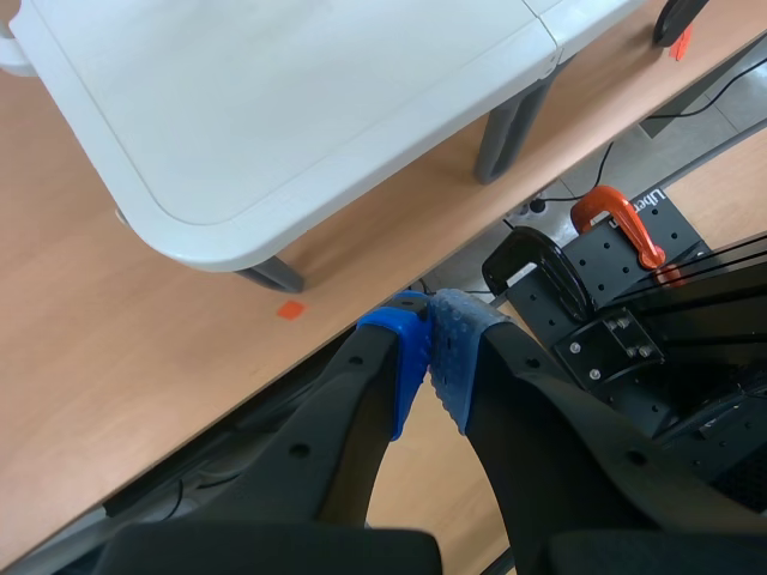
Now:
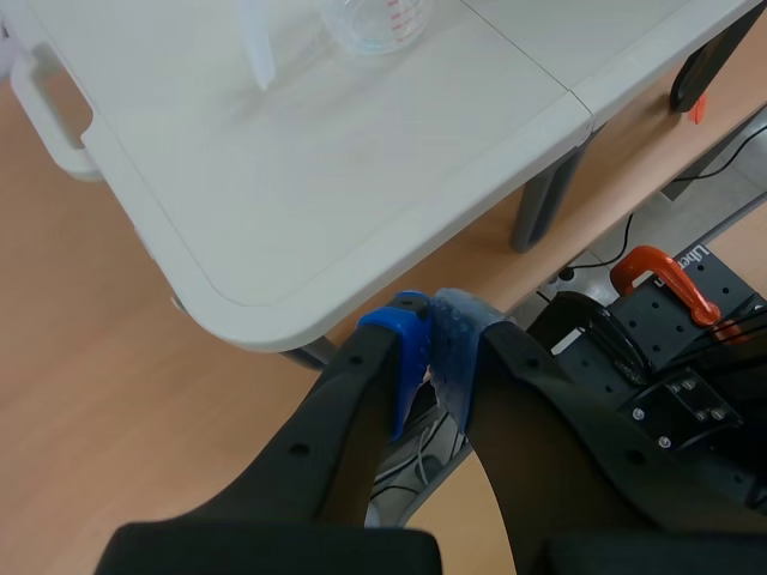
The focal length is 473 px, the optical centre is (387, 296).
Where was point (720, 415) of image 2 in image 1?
[647, 352]
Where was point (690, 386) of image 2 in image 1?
[624, 324]
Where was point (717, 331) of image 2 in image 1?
[659, 274]
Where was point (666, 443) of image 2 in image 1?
[597, 375]
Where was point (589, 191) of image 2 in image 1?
[559, 124]
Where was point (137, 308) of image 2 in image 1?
[90, 216]
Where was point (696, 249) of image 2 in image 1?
[654, 193]
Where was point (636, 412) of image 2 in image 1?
[574, 346]
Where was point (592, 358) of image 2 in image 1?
[540, 293]
